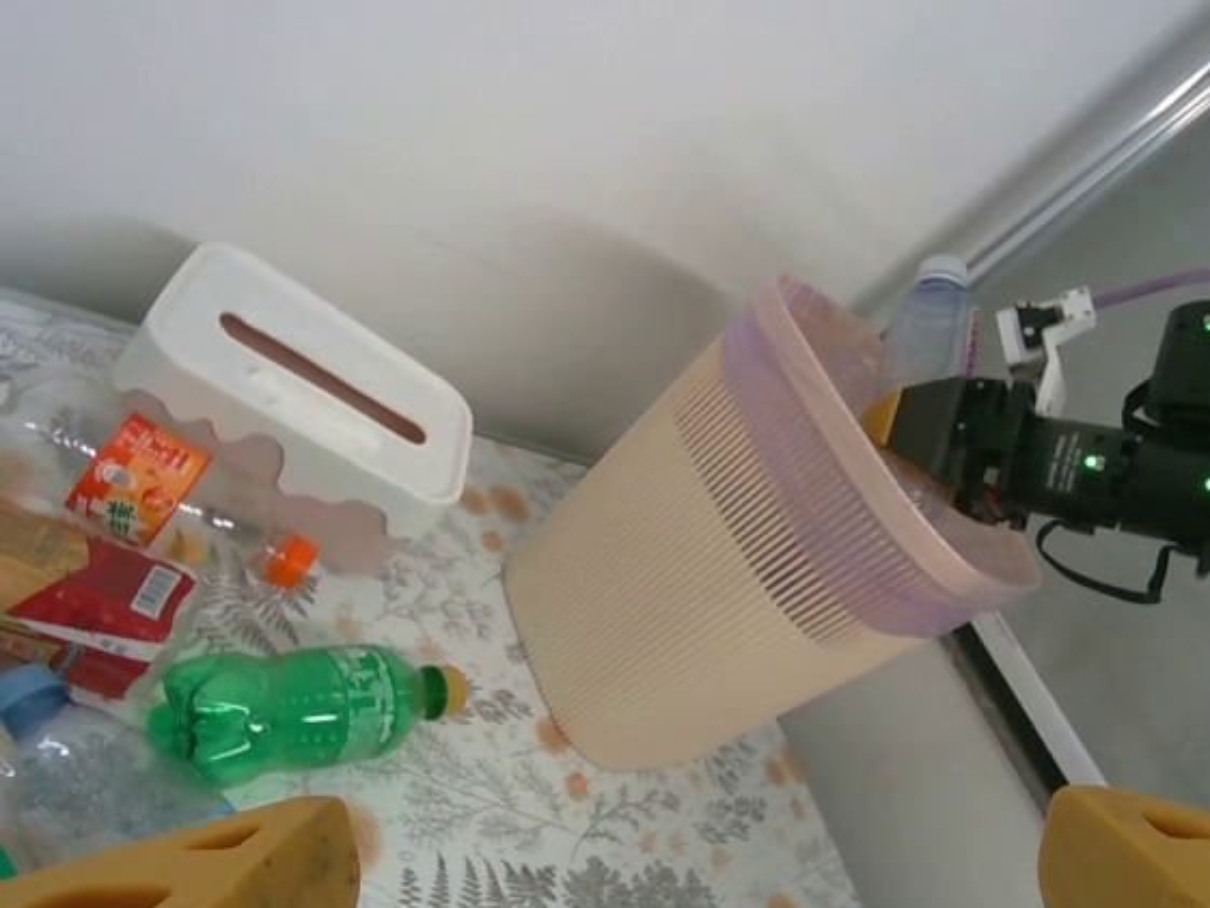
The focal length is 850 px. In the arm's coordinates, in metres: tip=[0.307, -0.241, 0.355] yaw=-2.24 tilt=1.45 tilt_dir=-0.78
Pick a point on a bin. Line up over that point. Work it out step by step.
Bin: at (712, 561)
Where the gripper would land: below the picture
Gap right in the picture ≈ 0.171 m
Gap up in the picture ≈ 0.352 m
Picture right, in the arm's axes = (cos(yaw), sin(yaw)) = (cos(-2.24), sin(-2.24)) = (-0.620, -0.784)
Picture up, in the arm's axes = (-sin(yaw), cos(yaw)) = (0.784, -0.620)
Move = gap right × picture right + gap up × picture up = 0.171 × (-0.620, -0.784) + 0.352 × (0.784, -0.620) = (0.170, -0.352) m
Goal = tip + move = (0.307, -0.241) + (0.170, -0.352) = (0.477, -0.593) m
Distance to move = √(0.170² + (-0.352)²) = 0.391 m
Lined up already (within 0.02 m)? 0.391 ≥ 0.02, so no
